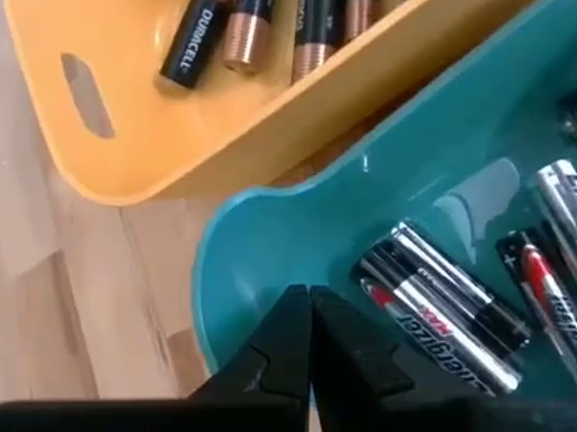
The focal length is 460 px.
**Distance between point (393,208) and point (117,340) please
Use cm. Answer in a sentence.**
The straight-line distance between point (393,208) and point (117,340) is 12.5 cm.

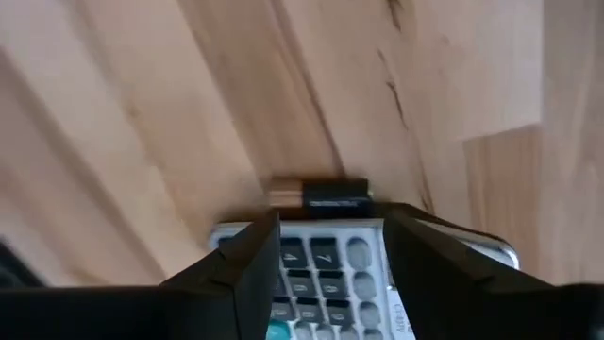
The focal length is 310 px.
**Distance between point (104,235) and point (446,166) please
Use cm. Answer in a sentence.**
The straight-line distance between point (104,235) and point (446,166) is 19.9 cm.

